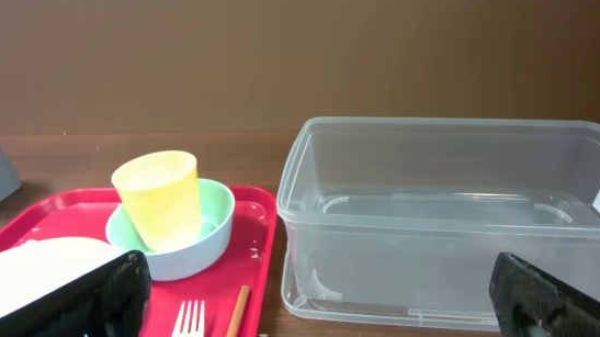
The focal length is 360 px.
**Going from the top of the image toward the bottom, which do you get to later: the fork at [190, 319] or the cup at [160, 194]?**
the fork

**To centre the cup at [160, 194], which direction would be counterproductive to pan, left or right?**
right

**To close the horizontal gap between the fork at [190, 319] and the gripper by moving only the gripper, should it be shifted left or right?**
left

